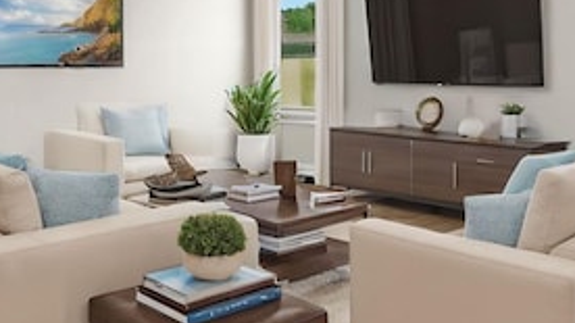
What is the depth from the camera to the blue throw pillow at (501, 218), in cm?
194.3
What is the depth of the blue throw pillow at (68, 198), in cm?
204.7
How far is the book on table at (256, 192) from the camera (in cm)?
372.7
